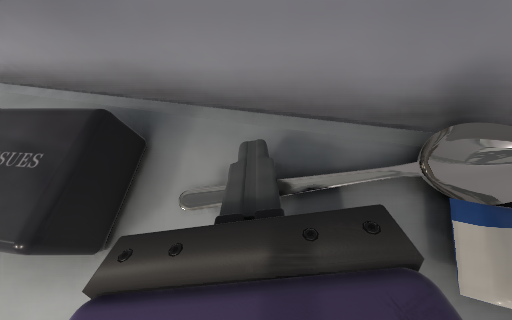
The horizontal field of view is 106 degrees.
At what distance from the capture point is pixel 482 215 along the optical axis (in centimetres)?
11.1

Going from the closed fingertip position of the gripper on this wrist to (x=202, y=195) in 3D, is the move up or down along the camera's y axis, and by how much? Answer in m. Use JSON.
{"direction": "down", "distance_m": 0.034}

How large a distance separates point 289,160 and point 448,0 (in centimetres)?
13.6

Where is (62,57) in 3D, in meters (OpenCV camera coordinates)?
(-0.252, -0.134, 0.251)

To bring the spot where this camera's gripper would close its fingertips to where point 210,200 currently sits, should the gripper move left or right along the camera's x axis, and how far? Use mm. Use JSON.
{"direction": "left", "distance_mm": 39}

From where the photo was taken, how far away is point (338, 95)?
18.8 cm

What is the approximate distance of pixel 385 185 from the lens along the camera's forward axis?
0.15m

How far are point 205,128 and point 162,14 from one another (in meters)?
0.10

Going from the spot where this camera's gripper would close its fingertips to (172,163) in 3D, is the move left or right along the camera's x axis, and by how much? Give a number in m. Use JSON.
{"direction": "left", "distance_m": 0.083}

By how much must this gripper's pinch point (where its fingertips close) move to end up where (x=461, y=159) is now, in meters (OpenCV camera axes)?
(0.157, 0.003, -0.007)

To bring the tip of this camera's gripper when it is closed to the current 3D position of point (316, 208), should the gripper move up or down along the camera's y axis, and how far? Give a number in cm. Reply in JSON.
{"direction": "down", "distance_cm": 4.1}

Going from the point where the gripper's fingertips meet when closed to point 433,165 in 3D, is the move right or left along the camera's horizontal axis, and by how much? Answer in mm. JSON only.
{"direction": "right", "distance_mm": 135}

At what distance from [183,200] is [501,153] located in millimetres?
247

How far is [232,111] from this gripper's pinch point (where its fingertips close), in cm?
7.8

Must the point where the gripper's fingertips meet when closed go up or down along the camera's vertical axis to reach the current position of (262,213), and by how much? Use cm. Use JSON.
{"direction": "down", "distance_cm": 2.5}

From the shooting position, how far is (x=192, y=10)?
0.15 m

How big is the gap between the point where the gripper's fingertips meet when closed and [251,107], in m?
0.11

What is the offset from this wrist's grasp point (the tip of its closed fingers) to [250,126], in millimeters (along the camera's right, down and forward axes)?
(-5, -31, 43)

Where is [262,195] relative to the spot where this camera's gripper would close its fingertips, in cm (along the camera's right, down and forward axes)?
(0.3, 2.0, -6.3)

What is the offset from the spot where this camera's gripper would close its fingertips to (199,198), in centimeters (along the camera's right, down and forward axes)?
(-4.9, 3.7, 1.3)
